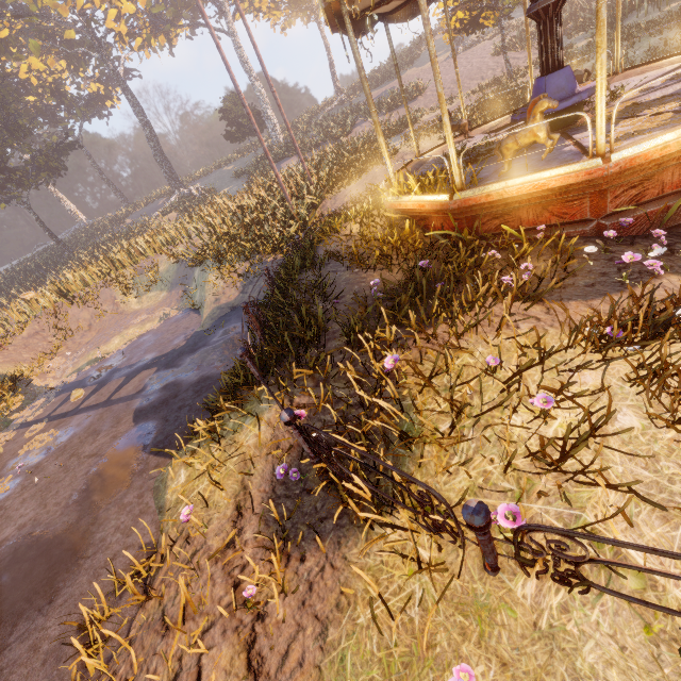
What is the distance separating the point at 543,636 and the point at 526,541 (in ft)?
1.68

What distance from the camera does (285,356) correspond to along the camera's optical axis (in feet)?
17.6

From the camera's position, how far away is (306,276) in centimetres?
802

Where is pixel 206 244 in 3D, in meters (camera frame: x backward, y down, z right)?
(-13.94, -3.94, -5.47)

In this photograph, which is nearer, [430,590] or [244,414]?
[430,590]

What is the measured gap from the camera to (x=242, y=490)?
177 inches

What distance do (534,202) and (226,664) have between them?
695cm

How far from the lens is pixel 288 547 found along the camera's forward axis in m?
3.66

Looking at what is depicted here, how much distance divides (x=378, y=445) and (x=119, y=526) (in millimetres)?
4415

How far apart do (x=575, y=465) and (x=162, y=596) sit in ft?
14.1

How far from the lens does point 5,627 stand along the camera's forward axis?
14.6 feet

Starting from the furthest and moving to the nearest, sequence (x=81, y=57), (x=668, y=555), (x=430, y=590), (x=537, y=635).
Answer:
(x=81, y=57) > (x=430, y=590) > (x=537, y=635) > (x=668, y=555)

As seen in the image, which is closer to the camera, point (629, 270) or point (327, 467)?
point (327, 467)

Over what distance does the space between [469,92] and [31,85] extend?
163 ft

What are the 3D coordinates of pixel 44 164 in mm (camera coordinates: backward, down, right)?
(-29859, -15443, -25987)

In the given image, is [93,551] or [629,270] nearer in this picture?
[629,270]

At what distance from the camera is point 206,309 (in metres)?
11.8

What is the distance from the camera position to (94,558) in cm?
482

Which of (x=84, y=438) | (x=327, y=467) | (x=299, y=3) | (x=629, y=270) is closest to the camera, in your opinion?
(x=327, y=467)

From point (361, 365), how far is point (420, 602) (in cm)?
241

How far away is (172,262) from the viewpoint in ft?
52.9

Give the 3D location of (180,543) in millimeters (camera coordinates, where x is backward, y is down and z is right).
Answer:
(-4211, 2507, -1980)

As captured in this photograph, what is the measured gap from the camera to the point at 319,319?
5625 mm
